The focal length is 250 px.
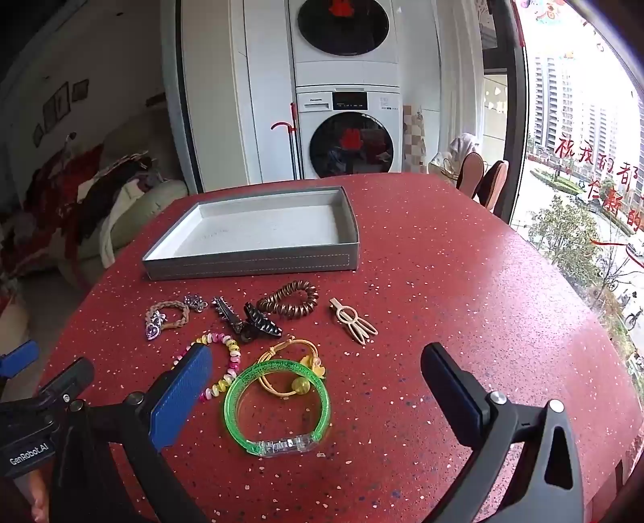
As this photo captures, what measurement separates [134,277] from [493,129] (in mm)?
1985

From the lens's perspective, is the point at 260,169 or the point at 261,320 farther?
the point at 260,169

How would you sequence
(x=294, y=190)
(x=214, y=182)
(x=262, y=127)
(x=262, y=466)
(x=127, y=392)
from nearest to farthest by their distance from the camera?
(x=262, y=466)
(x=127, y=392)
(x=294, y=190)
(x=214, y=182)
(x=262, y=127)

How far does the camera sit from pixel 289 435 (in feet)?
0.478

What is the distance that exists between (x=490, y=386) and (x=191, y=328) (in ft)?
0.948

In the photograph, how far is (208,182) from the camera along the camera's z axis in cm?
115.6

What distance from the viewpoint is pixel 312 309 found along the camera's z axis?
0.237 metres

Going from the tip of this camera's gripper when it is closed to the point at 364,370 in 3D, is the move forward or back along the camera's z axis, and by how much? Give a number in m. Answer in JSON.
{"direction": "forward", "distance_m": 0.056}

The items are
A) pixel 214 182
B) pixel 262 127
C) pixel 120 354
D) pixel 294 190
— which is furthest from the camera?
pixel 262 127

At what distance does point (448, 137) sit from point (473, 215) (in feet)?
3.400

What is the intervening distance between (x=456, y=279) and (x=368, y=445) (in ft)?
0.700

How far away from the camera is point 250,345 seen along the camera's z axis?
0.696ft

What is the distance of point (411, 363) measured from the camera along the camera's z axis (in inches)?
7.26

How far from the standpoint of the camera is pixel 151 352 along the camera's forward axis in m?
0.205

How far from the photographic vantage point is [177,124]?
3.101 feet

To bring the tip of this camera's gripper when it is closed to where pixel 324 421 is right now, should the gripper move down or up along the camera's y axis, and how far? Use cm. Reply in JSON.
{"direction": "down", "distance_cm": 5.6}

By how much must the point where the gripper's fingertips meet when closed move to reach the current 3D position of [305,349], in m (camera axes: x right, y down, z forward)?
(-0.010, 0.028, 0.079)

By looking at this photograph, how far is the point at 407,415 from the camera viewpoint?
149 millimetres

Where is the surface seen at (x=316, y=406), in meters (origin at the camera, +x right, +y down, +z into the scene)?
(0.001, 0.096, 0.164)

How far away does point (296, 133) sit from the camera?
111.8 centimetres

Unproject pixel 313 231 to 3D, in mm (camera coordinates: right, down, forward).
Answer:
(-3, -64, 367)

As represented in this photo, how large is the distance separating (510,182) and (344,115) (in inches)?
38.26

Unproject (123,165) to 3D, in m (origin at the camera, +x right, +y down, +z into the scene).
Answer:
(-1.047, -0.596, 0.954)

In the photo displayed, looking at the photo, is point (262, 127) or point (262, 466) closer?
point (262, 466)

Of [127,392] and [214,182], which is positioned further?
[214,182]

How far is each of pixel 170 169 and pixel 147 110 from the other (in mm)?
1011

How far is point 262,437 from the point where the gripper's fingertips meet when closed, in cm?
8.8
